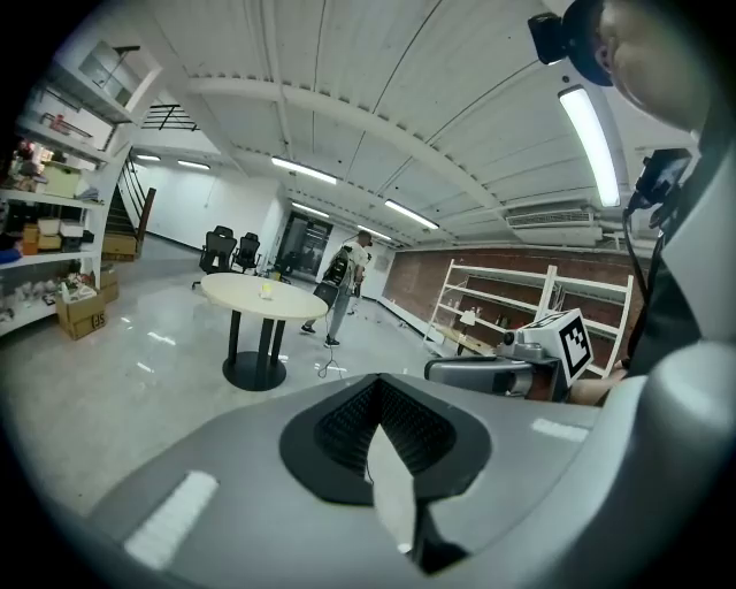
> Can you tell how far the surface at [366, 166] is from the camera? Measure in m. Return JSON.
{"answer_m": 2.7}
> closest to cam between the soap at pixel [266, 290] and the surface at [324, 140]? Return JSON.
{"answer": "soap at pixel [266, 290]"}
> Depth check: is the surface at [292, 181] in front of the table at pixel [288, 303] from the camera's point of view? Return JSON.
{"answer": false}
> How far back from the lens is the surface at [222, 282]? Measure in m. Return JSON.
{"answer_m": 1.1}
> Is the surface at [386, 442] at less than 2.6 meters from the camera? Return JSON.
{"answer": true}
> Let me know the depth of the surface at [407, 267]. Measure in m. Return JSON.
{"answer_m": 6.5}
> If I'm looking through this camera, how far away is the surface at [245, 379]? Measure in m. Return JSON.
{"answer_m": 1.2}
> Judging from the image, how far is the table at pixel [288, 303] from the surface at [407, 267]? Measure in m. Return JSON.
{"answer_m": 5.8}
